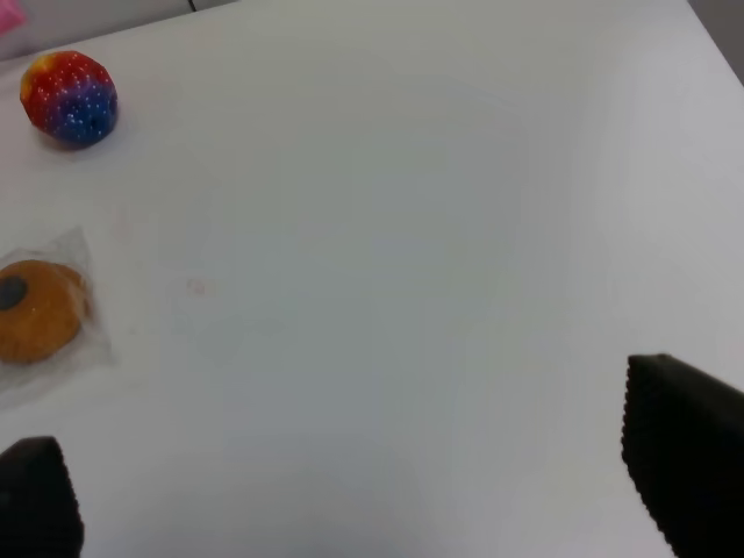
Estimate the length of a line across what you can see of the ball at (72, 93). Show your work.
Actual span ≈ 6.7 cm
Opposite edges: (51, 135), (90, 58)
Apparent span = √((90 - 51)² + (135 - 58)²) = 86 px
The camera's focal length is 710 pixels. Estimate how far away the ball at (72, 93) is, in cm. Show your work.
Distance from the camera = focal length · actual span / apparent span = 710 · 6.7 / 86 = 55.3 cm
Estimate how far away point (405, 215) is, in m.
0.51
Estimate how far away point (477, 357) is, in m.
0.43
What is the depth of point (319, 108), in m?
0.59
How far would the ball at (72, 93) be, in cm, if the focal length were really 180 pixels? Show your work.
Distance from the camera = focal length · actual span / apparent span = 180 · 6.7 / 86 = 14.0 cm
